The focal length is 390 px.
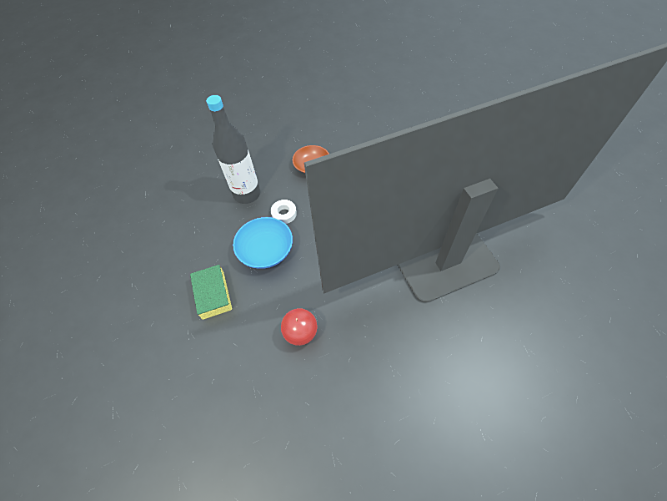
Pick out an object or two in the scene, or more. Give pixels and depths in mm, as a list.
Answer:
- bottle (233, 155): 897 mm
- bowl (263, 242): 974 mm
- sponge (210, 291): 874 mm

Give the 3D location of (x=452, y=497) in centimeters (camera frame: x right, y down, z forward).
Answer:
(21.0, 43.6, 68.5)

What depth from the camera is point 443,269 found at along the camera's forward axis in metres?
0.90

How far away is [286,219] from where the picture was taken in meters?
0.99

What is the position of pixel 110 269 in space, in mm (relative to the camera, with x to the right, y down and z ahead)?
(-551, 46, 956)

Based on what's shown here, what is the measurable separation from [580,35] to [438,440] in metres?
1.47

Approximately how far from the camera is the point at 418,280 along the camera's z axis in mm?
897

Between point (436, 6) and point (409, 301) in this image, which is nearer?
point (409, 301)

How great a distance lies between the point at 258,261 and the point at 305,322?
232 mm

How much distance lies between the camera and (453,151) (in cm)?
58.9

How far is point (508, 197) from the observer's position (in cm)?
79.3

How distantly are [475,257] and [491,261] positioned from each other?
37 millimetres

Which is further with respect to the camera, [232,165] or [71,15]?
[71,15]

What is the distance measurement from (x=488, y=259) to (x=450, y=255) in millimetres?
132

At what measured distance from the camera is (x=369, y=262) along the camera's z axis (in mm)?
783

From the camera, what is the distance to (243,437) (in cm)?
74.8

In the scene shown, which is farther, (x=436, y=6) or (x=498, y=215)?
(x=436, y=6)

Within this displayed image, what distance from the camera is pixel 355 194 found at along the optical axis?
0.58 meters
